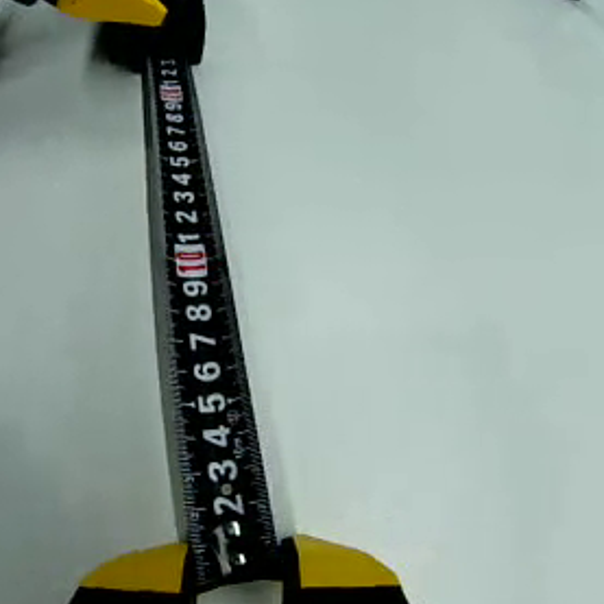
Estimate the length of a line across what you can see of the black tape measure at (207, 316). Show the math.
Real span ≈ 2.3 cm
Opposite edges: (159, 326), (234, 312)
Span in the image = sqrt((234 - 159)^2 + (326 - 312)^2) = 76 px
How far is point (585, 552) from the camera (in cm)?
11.6
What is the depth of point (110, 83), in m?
0.220
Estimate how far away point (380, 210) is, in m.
0.179
